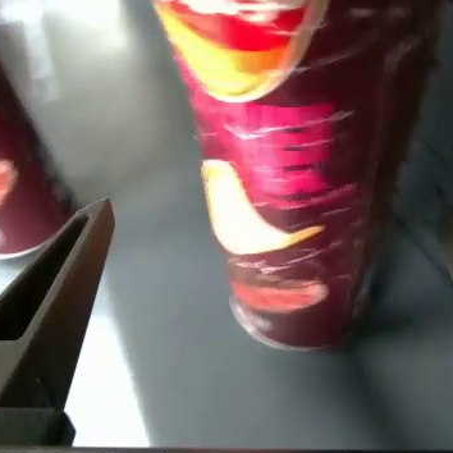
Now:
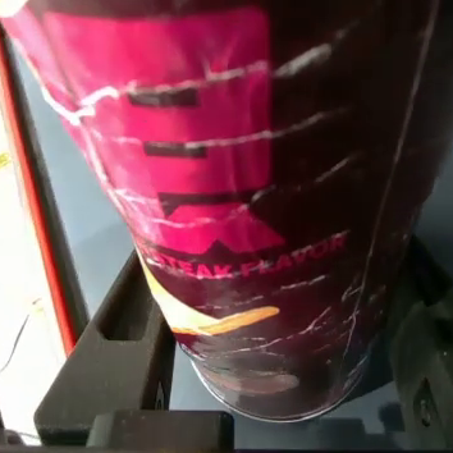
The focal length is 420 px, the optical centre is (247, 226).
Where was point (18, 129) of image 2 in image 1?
out of view
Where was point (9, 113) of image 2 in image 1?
out of view
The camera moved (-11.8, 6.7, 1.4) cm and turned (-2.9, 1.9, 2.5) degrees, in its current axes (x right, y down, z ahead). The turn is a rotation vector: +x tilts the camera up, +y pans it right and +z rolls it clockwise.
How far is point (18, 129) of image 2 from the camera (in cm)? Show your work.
Same point in image 1: out of view, so can't triangulate
Depth ~ 24.2 cm
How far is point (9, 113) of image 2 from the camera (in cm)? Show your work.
Same point in image 1: out of view, so can't triangulate
Depth ~ 25.0 cm
